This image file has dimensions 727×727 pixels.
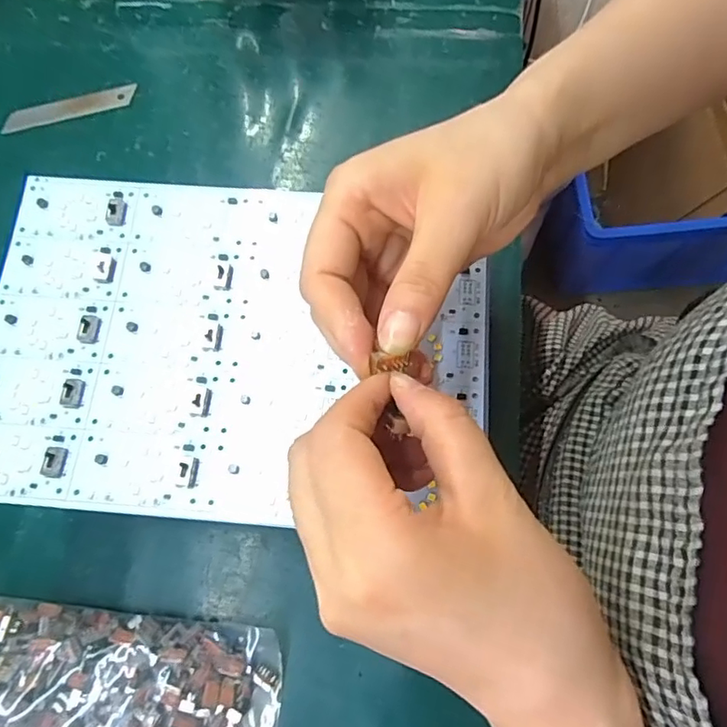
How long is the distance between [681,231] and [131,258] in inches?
34.78

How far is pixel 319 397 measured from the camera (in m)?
0.256

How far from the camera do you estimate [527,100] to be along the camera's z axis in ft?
0.686

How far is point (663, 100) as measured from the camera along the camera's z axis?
249 mm

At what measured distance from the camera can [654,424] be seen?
20.7 cm

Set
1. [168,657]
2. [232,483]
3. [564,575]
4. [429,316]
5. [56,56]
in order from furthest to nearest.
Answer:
[56,56] → [168,657] → [232,483] → [429,316] → [564,575]

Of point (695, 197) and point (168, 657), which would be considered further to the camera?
point (695, 197)

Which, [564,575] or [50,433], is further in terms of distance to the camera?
[50,433]

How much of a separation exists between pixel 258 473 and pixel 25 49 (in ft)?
1.351

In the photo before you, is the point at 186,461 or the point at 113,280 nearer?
the point at 186,461

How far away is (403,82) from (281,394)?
0.282 m

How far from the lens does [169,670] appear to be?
0.894 feet

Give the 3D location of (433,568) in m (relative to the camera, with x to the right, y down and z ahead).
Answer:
(0.018, 0.052, 0.138)

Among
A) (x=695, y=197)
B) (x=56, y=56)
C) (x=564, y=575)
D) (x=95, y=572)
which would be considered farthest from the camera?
(x=695, y=197)

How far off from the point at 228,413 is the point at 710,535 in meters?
0.193

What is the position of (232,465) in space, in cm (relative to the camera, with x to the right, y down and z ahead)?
(-5.8, 4.5, 24.6)

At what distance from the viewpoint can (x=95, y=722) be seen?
264mm

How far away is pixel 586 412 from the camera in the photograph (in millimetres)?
365

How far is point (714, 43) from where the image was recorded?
245mm

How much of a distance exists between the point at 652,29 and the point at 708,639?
9.42 inches

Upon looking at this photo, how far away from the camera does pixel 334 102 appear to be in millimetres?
415

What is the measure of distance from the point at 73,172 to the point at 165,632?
31.7 centimetres

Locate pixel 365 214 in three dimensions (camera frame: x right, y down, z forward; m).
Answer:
(0.001, -0.053, 0.199)
